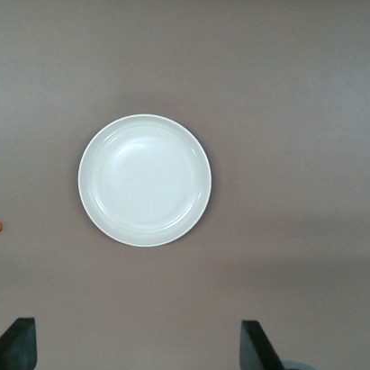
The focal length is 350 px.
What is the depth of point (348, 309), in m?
0.568
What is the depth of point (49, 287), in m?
0.575
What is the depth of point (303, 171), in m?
0.535
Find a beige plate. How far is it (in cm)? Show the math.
Pixel: (145, 181)
Endpoints: (77, 180), (212, 180)
Size in pixels = 212 − 77 = 135 px
Real size ≈ 20.0 cm
Depth = focal length × real size ÷ size in pixels = 350 × 20.0 ÷ 135 = 51.9 cm
